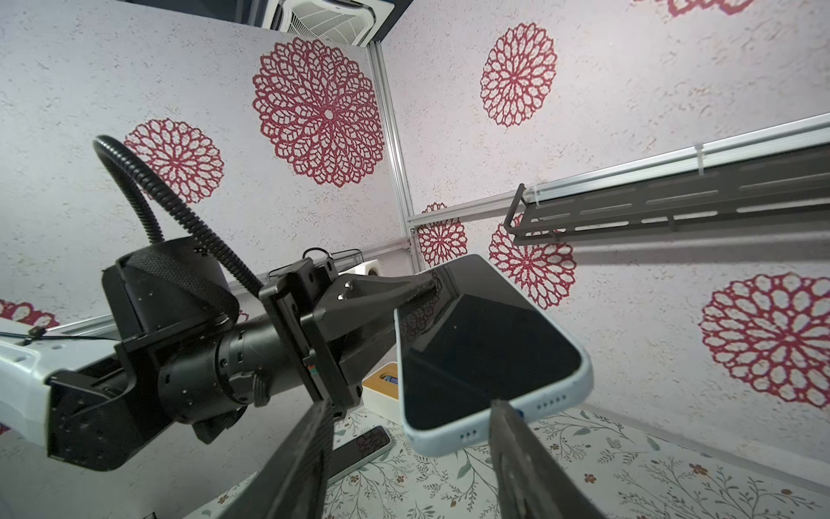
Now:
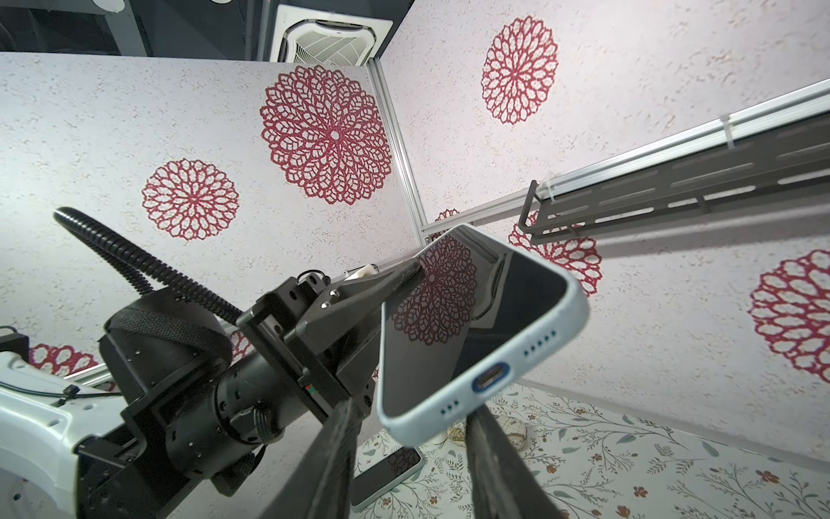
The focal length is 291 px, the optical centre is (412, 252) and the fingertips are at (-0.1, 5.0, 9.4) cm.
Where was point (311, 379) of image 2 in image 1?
[315, 361]
